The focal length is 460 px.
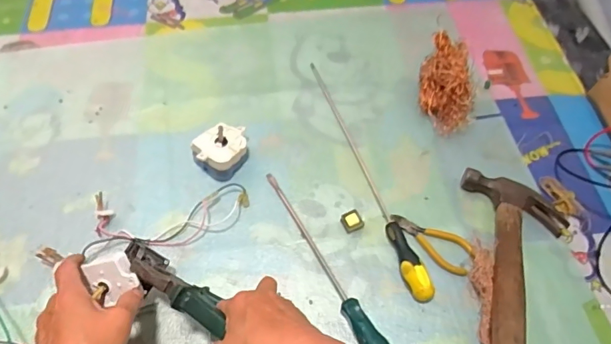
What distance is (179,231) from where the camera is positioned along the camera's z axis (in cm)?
56.2

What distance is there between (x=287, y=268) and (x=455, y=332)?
198 mm

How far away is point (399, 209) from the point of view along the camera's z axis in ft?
1.908

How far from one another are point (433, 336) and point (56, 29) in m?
0.732

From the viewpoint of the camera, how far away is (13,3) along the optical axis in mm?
789

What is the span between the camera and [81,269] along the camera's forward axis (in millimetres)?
459

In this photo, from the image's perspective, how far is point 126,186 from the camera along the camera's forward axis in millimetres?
603

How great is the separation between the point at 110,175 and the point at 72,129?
10.2 centimetres

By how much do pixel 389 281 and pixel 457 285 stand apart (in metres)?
0.077

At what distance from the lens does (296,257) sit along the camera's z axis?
1.787 ft

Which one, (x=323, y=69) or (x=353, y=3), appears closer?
(x=323, y=69)

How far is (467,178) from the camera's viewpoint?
0.581 meters

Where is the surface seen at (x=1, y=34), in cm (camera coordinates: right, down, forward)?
(-49.4, -22.3, 74.5)

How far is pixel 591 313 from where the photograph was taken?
516 millimetres

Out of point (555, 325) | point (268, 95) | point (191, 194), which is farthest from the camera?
point (268, 95)

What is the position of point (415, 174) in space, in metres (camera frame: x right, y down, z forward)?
(0.147, 0.003, 0.612)

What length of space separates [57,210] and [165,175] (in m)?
0.138

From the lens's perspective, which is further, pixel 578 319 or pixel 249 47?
pixel 249 47

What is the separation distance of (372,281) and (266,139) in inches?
9.56

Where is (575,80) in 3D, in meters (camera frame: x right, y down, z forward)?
(0.409, -0.139, 0.695)

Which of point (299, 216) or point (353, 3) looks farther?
point (353, 3)

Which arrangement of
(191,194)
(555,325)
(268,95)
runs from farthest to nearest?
(268,95), (191,194), (555,325)

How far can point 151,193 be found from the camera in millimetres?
597
